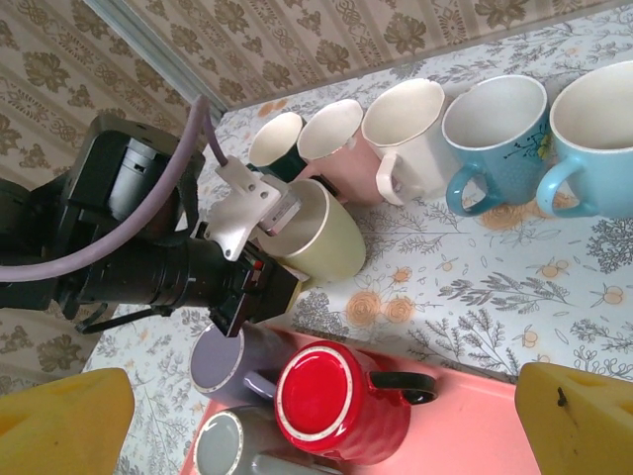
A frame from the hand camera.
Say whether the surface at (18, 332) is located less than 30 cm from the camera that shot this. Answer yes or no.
No

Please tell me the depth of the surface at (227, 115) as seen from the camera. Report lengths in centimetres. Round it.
86 cm or so.

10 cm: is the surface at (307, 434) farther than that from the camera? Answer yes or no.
Yes

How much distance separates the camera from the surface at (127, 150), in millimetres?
Its depth is about 229 mm.

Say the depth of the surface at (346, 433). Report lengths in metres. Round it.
Its depth is about 0.27 m.

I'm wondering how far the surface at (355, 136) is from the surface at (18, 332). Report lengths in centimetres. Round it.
About 66 cm.

